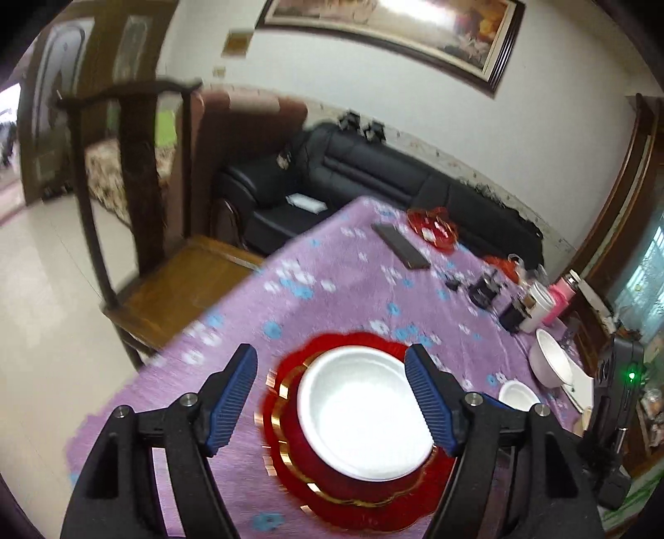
Please verify whether the lens is less than 400 mm from pixel (370,464). Format: JSON -> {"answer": true}
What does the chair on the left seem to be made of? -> Wood
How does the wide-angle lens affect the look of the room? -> The room looks tilted and warped, with straight edges bending towards the sides of the picture.
Can you tell if pixel (317,439) is closer to the camera than pixel (394,378)? Format: JSON -> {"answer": true}
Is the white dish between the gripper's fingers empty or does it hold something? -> The white dish looks empty.
i need the depth for the white plate at pixel (365,413)
I need it in millimeters. Format: JSON -> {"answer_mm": 208}
